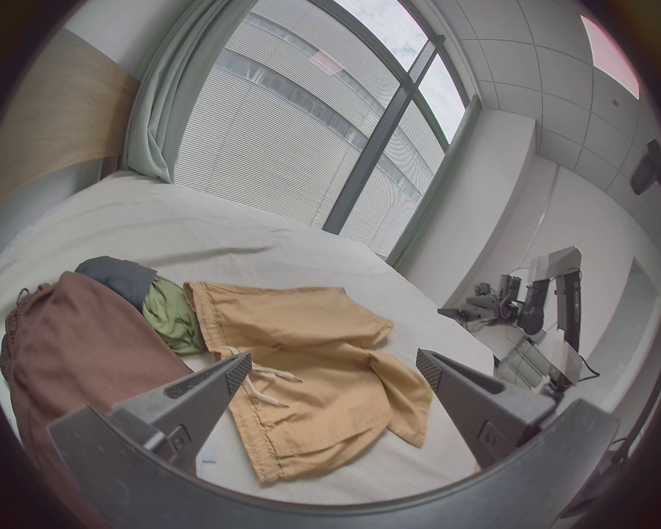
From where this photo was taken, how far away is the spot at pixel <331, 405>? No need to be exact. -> 24 cm
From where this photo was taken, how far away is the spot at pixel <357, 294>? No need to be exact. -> 66 cm
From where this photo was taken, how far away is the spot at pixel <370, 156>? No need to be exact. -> 131 cm
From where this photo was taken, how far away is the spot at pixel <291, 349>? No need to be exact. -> 28 cm
